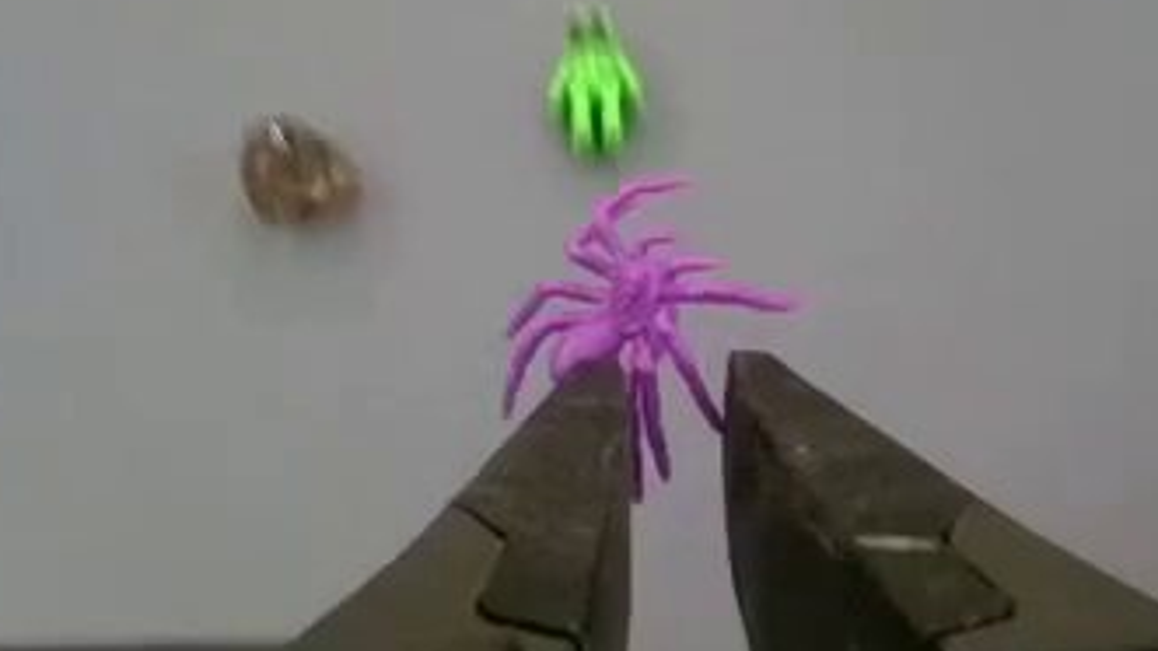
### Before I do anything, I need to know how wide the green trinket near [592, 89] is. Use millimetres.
20 mm

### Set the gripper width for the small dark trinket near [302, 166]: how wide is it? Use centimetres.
2.4 cm

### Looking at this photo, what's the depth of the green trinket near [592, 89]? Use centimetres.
24.2 cm

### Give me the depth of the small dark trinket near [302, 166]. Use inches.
9.2 in

